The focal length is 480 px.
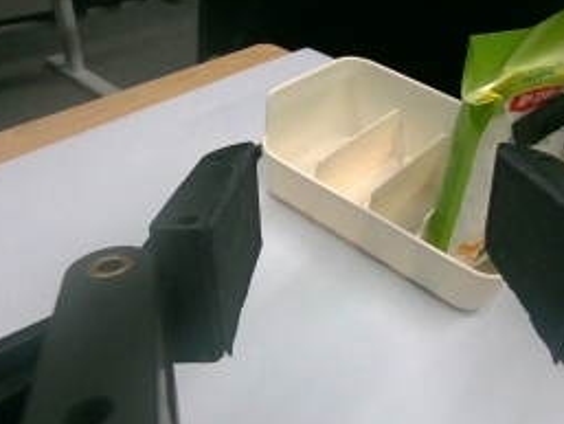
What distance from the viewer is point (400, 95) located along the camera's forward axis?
0.43 metres

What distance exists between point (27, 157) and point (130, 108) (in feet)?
0.41

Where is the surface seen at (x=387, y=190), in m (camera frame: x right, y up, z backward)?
(0.083, 0.017, -0.367)

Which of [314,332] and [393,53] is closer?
[314,332]

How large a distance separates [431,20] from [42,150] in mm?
841

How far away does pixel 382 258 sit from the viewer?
1.203 feet

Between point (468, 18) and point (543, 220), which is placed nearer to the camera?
point (543, 220)

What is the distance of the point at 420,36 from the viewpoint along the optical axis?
1.03 metres

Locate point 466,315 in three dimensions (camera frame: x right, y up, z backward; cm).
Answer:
(13.8, -7.8, -34.3)

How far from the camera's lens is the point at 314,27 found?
126.7 centimetres

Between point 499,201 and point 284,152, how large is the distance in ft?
1.10

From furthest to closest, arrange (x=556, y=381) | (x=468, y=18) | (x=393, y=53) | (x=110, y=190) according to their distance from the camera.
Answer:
(x=393, y=53) > (x=468, y=18) > (x=110, y=190) > (x=556, y=381)

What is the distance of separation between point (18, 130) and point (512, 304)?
18.85 inches

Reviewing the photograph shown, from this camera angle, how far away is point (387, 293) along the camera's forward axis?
354 millimetres

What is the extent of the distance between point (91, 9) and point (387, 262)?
2282 millimetres

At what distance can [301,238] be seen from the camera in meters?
0.39

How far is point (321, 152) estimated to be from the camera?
1.511ft

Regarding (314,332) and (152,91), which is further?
(152,91)

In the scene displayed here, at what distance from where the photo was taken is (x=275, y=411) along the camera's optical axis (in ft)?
0.92

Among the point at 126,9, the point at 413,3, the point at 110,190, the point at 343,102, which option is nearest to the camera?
the point at 110,190

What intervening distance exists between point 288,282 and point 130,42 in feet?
6.51

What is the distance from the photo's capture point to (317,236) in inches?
15.56

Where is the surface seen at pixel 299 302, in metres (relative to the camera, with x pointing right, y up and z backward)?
(0.013, -0.064, -0.342)
